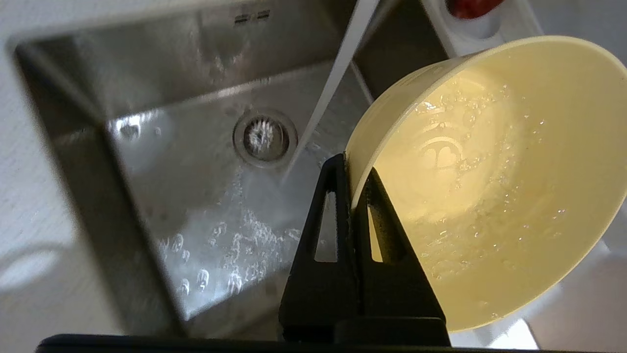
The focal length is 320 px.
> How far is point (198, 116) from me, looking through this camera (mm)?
548
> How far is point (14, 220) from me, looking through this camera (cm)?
28.3
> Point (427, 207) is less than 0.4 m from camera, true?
Yes
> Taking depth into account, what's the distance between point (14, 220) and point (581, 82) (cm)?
41.4
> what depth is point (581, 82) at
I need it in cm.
12.6
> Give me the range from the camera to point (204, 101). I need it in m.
0.549
